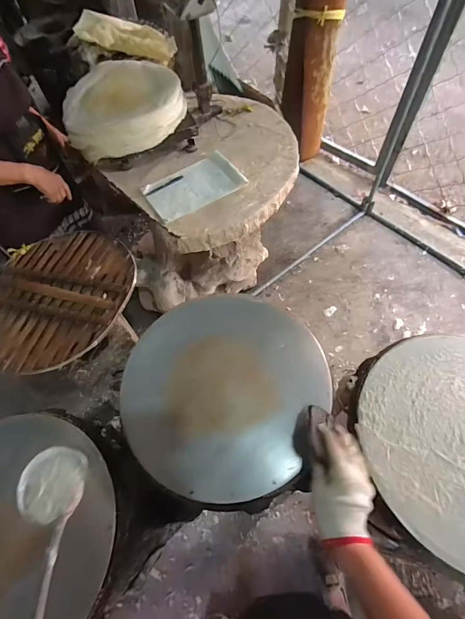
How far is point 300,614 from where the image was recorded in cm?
65.6

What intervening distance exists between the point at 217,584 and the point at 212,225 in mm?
1206

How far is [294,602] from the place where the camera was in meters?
0.671

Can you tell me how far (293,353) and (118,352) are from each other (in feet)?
1.649

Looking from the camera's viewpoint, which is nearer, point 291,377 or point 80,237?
point 291,377

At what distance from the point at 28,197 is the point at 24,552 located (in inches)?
39.79

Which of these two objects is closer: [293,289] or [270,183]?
[270,183]

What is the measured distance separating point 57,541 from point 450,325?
5.556 ft

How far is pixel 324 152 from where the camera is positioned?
7.761 ft

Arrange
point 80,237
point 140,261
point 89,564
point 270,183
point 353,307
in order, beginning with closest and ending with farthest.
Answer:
point 89,564
point 80,237
point 270,183
point 140,261
point 353,307

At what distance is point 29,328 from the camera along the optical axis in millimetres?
749

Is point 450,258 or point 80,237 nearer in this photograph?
point 80,237

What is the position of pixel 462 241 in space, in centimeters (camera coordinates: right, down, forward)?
(128.3, -37.8, 183.5)

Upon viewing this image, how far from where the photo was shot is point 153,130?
1023 millimetres

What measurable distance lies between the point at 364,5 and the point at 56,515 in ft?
8.577

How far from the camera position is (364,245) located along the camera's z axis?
181.2 cm

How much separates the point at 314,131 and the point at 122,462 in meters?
2.180

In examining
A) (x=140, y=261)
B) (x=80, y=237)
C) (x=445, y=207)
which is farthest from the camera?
(x=445, y=207)

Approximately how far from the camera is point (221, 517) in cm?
122.6

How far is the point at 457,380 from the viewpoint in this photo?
1.986 ft

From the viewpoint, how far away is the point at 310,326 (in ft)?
5.209

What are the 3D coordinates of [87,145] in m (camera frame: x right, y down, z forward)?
(-0.430, -0.488, 0.979)

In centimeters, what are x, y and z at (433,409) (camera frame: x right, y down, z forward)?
(35.5, 17.7, 58.1)
